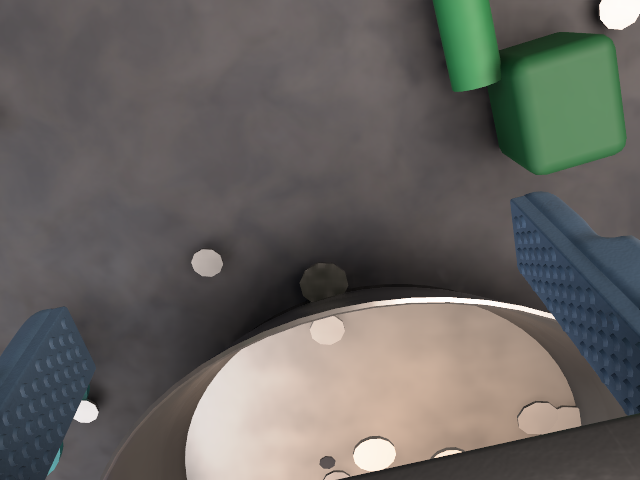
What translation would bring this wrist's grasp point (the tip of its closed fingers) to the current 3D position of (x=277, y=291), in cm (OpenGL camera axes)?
(-2.1, -2.2, -24.0)

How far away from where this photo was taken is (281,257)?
0.383 m

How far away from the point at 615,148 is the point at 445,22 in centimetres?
10.3

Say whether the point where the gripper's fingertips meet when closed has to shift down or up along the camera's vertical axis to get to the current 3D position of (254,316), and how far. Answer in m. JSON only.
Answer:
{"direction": "down", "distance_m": 0.039}

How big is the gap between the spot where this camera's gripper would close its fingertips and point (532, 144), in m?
0.190

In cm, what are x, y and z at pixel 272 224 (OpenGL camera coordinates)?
(-2.9, 0.9, -37.3)

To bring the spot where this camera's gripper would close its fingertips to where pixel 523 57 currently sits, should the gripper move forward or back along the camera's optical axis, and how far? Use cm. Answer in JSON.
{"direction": "forward", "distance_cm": 13.4}

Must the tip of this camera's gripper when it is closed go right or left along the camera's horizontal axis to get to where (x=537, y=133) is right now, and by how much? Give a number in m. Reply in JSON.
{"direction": "right", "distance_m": 0.111}

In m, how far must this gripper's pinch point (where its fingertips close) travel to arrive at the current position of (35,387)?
0.062

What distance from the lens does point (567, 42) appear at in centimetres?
28.6

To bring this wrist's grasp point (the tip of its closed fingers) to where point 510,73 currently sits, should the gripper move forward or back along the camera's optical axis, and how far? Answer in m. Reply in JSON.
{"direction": "forward", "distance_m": 0.138}

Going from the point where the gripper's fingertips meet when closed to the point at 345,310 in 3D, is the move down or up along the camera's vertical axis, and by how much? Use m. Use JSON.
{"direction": "down", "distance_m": 0.023}

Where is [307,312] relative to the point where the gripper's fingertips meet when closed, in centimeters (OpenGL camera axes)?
(0.0, -2.6, -16.2)

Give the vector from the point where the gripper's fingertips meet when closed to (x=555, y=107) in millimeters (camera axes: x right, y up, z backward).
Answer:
(118, 74, -136)

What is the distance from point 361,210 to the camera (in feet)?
1.221

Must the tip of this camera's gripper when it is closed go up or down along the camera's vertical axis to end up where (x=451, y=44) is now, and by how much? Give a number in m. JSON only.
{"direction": "up", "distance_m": 0.108}

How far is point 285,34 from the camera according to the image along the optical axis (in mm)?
327

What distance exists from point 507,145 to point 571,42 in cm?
6.3

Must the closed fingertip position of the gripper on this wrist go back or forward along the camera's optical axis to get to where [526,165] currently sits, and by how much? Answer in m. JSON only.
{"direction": "forward", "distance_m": 0.153}

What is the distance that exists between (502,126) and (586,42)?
0.061m
